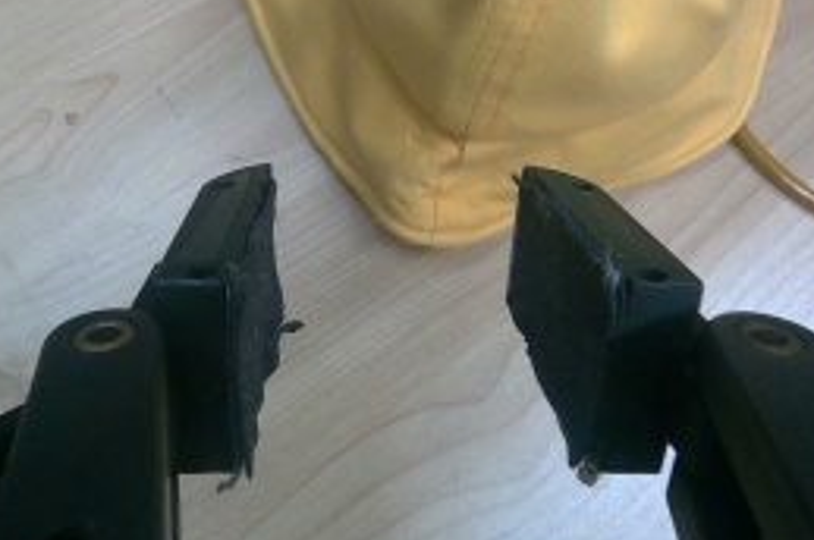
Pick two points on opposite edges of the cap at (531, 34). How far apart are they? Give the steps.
Actual size: about 17.3 cm
Opposite edges: (262, 34), (771, 34)
Size in the image = 771 - 262 = 509 px
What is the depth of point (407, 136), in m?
0.196
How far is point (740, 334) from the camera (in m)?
0.070
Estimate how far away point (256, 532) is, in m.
0.202
